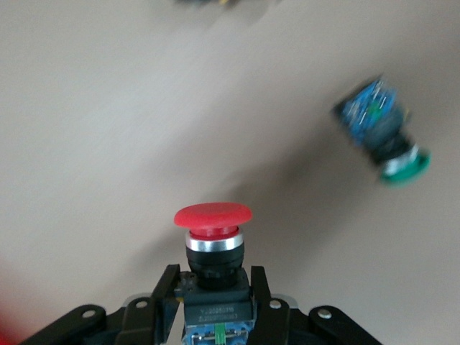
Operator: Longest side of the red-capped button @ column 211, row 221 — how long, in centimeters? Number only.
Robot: 3.6
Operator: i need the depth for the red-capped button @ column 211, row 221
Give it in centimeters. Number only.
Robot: 13.2
